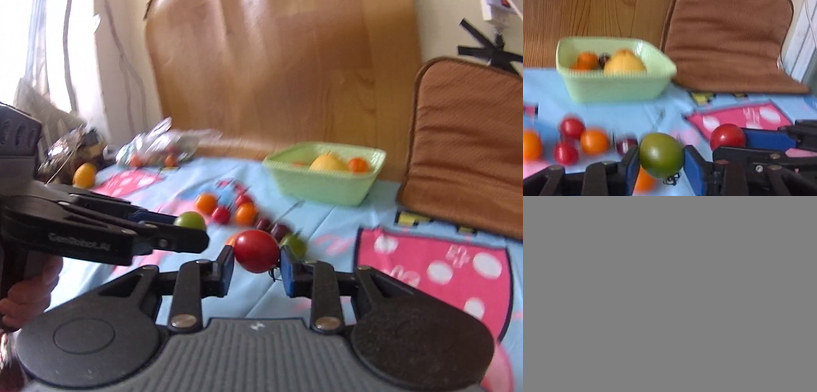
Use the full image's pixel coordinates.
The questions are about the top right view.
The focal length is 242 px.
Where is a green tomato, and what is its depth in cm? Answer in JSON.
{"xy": [661, 155], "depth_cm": 14.3}
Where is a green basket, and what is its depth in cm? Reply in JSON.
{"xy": [614, 86], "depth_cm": 31.4}
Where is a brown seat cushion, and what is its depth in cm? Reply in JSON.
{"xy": [727, 35], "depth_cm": 54.3}
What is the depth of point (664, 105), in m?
0.36
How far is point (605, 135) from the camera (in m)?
0.24
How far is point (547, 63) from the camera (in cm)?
41.4
